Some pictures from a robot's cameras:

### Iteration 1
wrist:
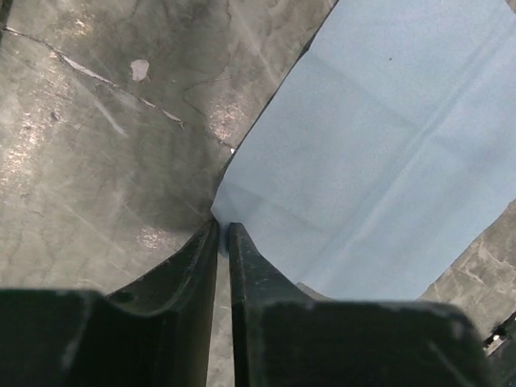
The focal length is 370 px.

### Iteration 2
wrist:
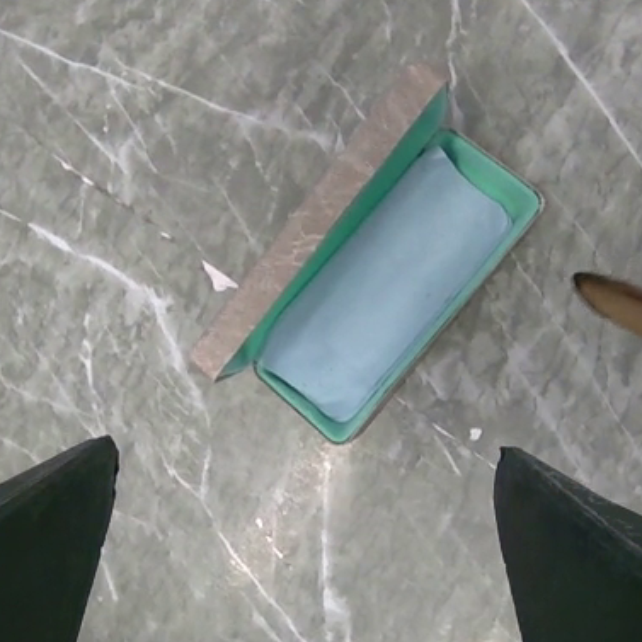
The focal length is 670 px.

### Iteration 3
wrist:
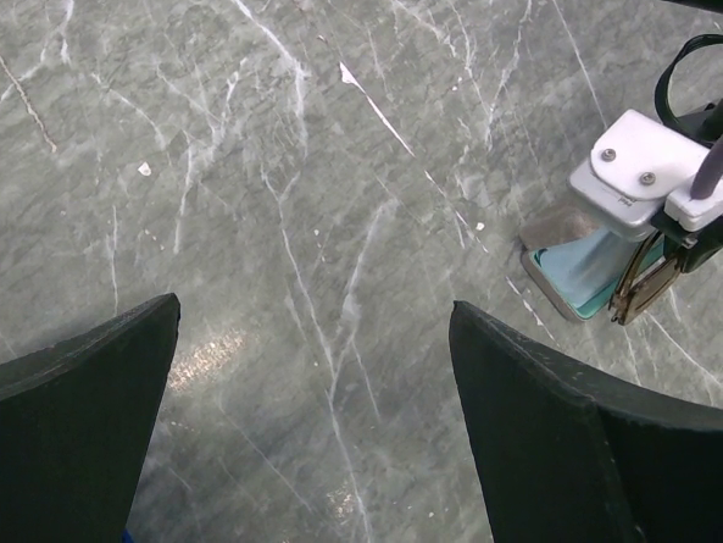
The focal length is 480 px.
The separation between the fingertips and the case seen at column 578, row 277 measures 29.6 cm.
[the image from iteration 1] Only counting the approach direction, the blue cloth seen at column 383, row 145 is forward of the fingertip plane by 2.9 cm.
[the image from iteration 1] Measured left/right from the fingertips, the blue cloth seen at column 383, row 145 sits 6.5 cm right.
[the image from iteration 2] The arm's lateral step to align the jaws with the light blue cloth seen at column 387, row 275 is 3.3 cm right.
